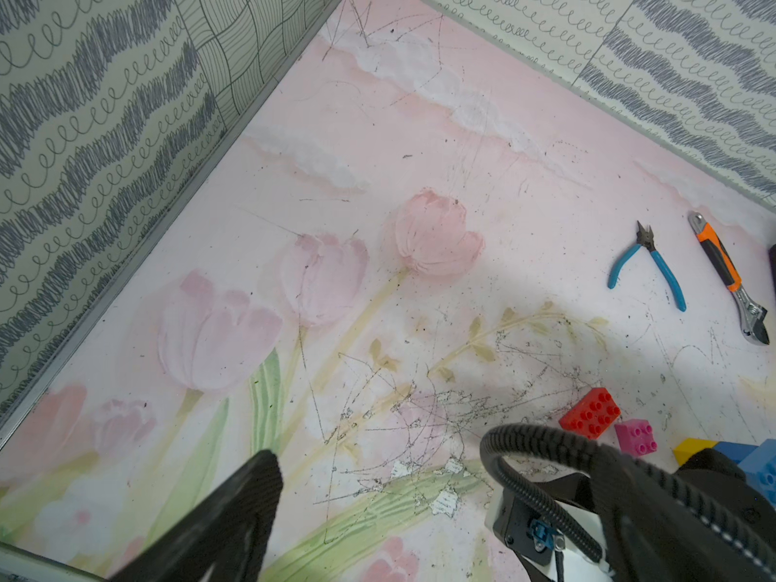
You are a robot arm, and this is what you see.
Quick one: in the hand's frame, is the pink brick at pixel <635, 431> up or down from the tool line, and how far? The gripper should go 212 mm down.
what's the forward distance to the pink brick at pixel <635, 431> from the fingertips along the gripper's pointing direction About 190 mm.
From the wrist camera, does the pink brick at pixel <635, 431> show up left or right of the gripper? Right for the pink brick at pixel <635, 431>.
